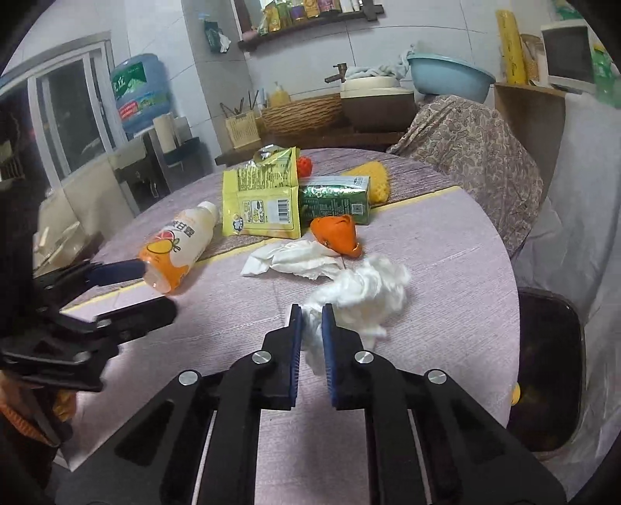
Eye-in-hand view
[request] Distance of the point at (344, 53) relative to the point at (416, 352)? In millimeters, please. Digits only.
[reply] 1246
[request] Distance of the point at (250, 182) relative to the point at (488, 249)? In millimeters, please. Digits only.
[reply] 290
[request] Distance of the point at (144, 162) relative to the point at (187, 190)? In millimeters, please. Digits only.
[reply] 503
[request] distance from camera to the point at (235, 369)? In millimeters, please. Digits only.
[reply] 71
